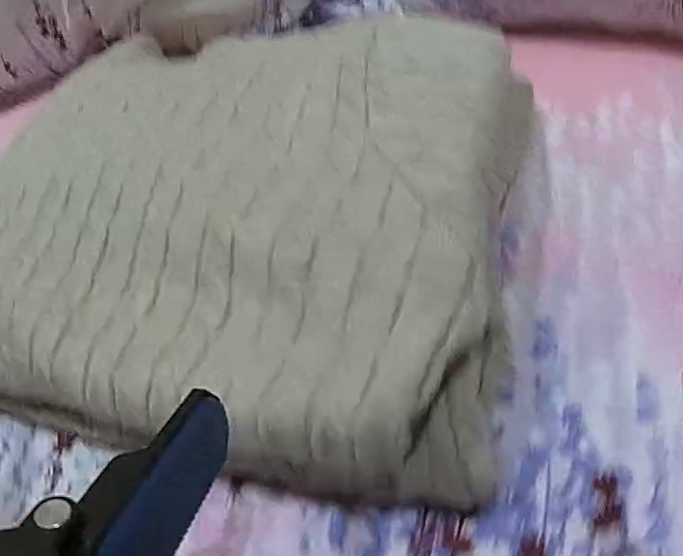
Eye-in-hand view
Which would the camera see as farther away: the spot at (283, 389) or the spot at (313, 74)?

The spot at (313, 74).

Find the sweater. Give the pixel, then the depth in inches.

(245, 238), 6.8 inches

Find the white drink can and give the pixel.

I'd need a view that shows the white drink can, and this one doesn't.

